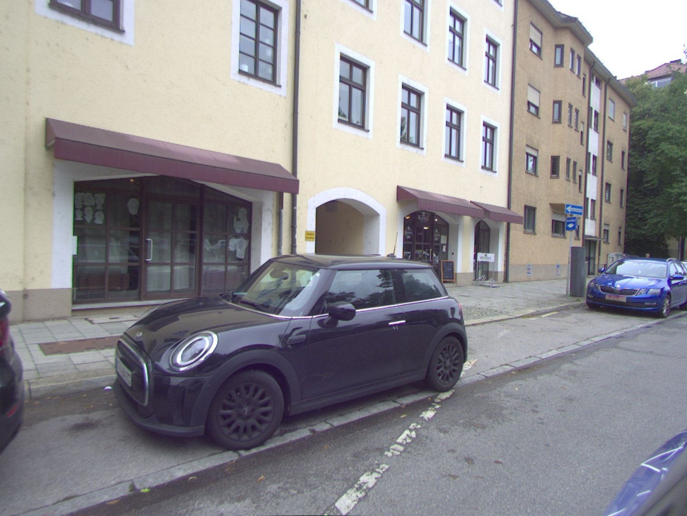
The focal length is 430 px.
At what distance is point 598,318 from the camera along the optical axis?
10407mm

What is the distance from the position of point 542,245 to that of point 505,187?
4.99 meters

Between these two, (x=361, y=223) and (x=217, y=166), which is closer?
(x=217, y=166)

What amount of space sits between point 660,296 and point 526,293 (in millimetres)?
3776

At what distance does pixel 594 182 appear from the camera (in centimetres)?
2837

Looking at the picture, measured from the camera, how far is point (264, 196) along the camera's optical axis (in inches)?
392

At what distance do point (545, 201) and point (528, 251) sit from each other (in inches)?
121

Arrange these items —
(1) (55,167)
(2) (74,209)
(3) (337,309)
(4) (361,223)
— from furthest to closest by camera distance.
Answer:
(4) (361,223), (2) (74,209), (1) (55,167), (3) (337,309)

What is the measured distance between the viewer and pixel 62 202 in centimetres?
695

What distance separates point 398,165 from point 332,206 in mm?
2487

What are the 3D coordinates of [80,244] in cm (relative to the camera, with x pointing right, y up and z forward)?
(-501, 26, 777)

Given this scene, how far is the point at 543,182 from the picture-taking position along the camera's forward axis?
2190 cm

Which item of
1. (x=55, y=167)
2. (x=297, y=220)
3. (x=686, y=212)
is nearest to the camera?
(x=55, y=167)

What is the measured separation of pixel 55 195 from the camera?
6.87 m

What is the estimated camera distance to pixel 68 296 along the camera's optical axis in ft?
23.1

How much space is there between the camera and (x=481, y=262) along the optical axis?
60.1 feet

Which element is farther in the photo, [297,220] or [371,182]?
[371,182]

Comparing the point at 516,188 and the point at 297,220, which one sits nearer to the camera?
the point at 297,220

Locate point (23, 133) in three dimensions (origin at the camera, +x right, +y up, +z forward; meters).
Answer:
(-5.10, 1.92, 6.44)

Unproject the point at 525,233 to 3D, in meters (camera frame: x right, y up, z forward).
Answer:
(8.47, 1.12, 20.59)

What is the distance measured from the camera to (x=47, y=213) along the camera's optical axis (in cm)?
681

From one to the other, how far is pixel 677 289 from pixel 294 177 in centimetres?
1031

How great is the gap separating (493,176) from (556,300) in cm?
690
